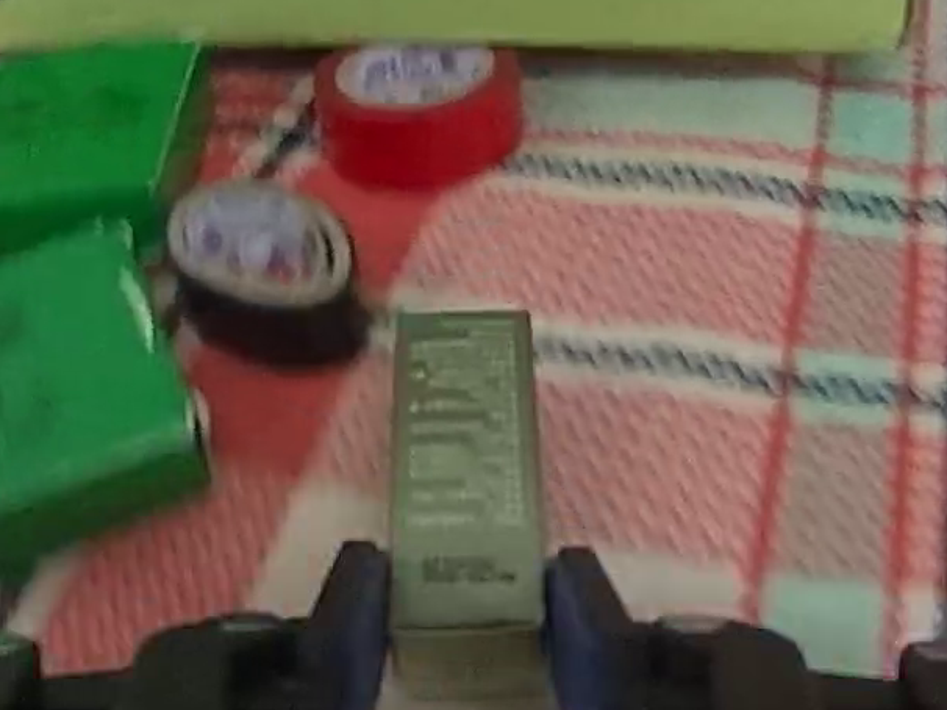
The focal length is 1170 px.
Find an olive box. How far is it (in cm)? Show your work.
Location: (466, 466)
Endpoints: (391, 504), (541, 502)
Size in pixels = √((541 - 391)² + (504 - 502)²) = 150 px
Actual size ≈ 1.8 cm
Depth = focal length · actual size / size in pixels = 1170 · 1.8 / 150 = 14.0 cm
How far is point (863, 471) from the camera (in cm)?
18.9
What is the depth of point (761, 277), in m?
0.225
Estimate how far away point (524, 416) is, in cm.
14.9
